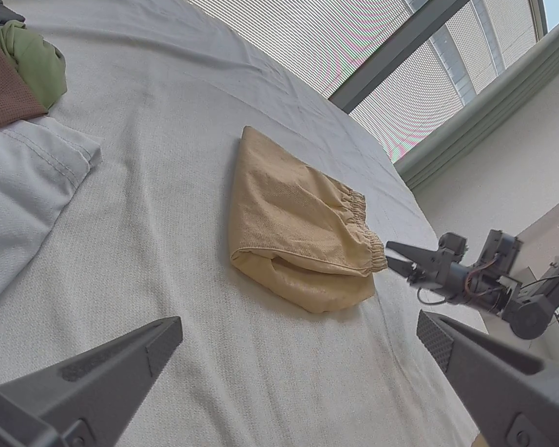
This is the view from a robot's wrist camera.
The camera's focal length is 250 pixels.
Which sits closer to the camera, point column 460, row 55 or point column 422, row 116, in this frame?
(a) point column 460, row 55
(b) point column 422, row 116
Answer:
(a)
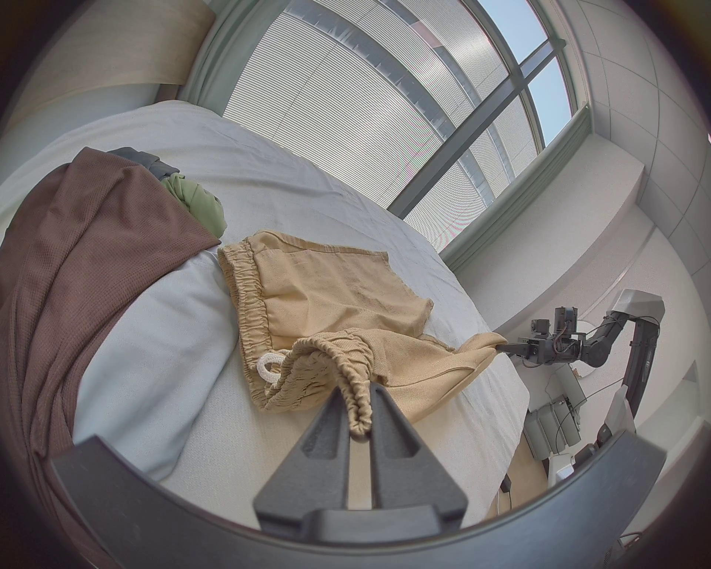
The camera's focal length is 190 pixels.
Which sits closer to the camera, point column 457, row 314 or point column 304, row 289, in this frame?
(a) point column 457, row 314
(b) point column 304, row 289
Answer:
(b)
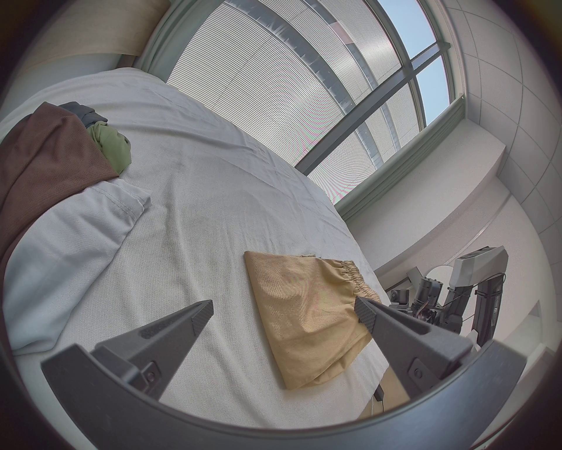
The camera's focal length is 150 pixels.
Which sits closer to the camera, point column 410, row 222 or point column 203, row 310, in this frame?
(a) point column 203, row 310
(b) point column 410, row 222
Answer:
(a)
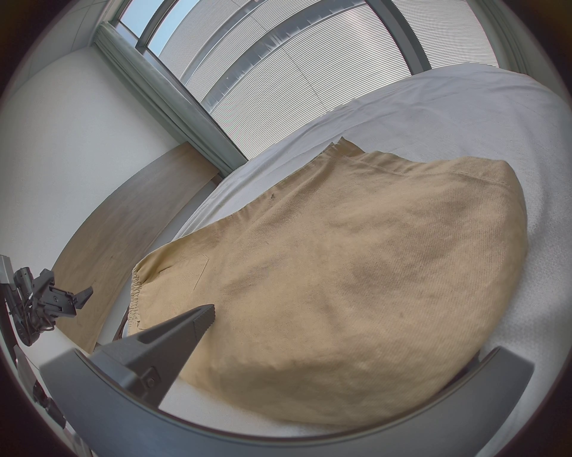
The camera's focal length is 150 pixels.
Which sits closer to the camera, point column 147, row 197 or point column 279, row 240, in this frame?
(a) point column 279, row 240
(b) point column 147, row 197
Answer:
(a)
